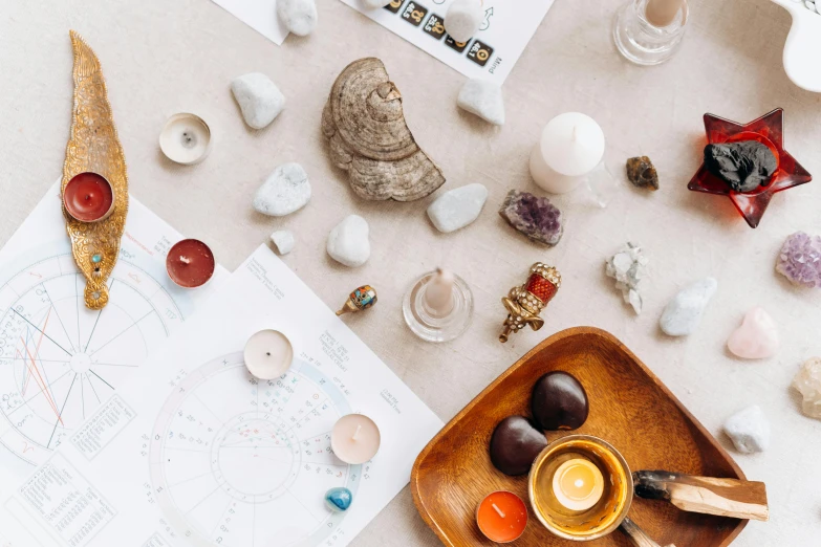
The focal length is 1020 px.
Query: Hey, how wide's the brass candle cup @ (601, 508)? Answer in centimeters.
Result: Best guess: 7.7 cm.
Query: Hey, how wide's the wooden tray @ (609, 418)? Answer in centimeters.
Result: Best guess: 22.1 cm.
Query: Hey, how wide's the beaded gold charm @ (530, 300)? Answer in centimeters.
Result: Best guess: 2.7 cm.
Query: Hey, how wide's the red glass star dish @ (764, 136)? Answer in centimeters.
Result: Best guess: 8.4 cm.
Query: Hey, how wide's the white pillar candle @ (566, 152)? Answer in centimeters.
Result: Best guess: 4.4 cm.
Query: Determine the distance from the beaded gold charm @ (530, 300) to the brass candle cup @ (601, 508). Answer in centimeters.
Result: approx 15.9 cm
